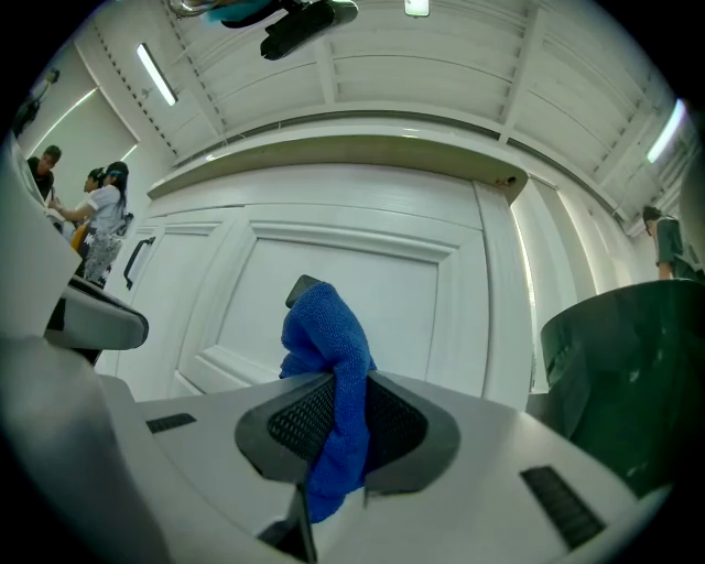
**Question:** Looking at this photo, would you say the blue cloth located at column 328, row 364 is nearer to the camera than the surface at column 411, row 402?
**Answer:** no

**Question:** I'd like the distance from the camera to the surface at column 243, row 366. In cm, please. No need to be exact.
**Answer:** I'd say 12cm.

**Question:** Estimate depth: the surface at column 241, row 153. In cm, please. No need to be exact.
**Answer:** Close to 21cm.

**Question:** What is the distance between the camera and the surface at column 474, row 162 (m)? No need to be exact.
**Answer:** It's 0.15m away.

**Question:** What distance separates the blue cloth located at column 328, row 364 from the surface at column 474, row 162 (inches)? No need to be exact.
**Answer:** It's about 11in.

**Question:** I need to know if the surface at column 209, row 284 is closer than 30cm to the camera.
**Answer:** yes

